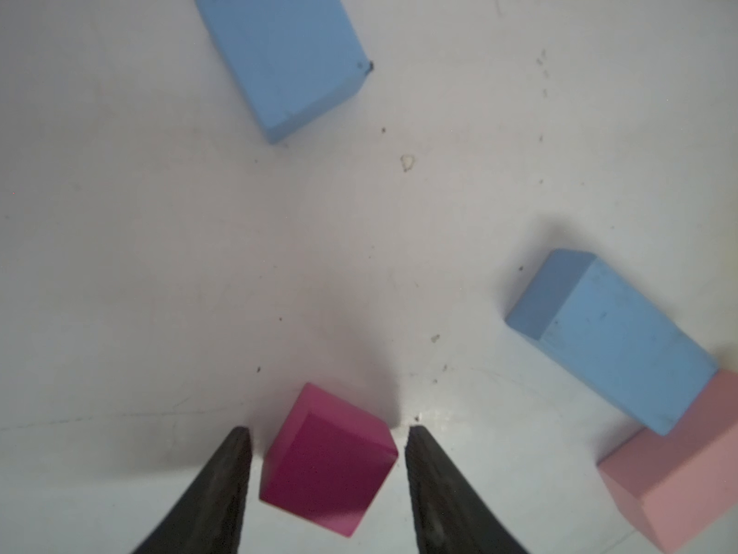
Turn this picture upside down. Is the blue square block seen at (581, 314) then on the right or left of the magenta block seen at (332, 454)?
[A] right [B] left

B

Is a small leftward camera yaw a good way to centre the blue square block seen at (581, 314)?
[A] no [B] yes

A

